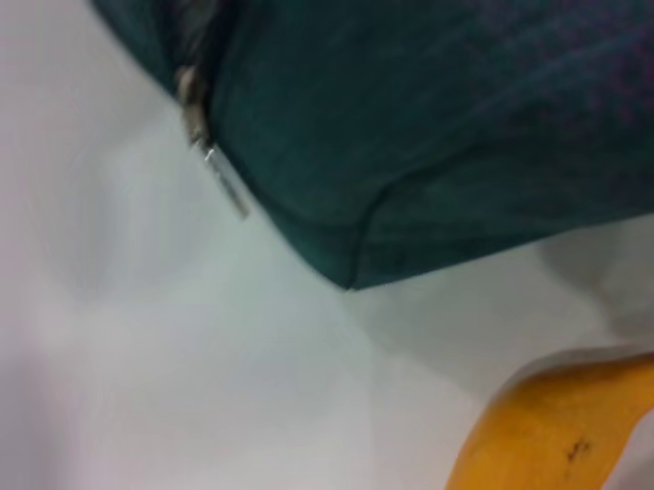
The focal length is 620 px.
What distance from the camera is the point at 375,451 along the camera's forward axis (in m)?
0.222

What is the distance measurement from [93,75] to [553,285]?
0.678ft

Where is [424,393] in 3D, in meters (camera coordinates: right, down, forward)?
(0.033, 0.053, 0.224)

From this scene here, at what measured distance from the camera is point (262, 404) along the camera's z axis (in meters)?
0.229

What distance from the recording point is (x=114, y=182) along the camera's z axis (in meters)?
0.255

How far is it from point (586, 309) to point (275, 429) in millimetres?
121

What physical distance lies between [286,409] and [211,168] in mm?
99

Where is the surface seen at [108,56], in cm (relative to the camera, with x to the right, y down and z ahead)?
(-9.7, -8.2, 26.8)

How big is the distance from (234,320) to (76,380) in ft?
0.214

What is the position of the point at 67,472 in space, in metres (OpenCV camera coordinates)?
(-0.099, 0.084, 0.233)

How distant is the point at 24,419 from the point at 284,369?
10.2 cm

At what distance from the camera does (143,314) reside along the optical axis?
0.793 ft

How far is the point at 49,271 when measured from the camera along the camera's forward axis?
250 mm

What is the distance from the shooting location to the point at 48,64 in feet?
0.886

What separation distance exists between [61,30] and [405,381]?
21.0cm

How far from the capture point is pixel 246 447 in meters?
0.227

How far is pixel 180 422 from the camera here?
9.12 inches

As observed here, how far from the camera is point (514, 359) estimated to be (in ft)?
0.734
